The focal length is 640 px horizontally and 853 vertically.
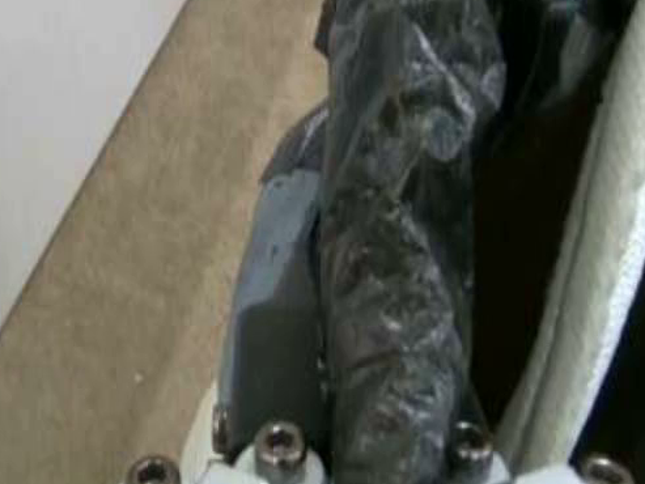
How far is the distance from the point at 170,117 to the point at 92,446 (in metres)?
0.295

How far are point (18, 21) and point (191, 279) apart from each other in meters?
0.229

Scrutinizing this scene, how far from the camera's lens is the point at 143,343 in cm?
56.4

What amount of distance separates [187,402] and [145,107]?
0.271m

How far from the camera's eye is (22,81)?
1.584 feet

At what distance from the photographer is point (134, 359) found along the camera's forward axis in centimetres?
55.5

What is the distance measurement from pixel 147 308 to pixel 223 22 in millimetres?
324

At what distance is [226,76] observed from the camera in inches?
29.35

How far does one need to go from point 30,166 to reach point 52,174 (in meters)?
0.041

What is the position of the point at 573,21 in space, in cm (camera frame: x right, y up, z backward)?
(5.2, 3.4, -14.0)

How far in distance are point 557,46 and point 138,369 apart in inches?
18.76

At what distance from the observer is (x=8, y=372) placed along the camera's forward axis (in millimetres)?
525

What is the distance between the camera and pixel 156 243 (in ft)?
2.018

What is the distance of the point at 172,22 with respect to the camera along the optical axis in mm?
749

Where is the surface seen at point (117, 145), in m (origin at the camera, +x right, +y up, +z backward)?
(-0.215, 0.075, -0.662)

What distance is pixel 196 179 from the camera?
66.4 cm

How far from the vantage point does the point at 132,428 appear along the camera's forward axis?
52.5 cm

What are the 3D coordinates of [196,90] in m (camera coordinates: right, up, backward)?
(-0.142, 0.127, -0.724)
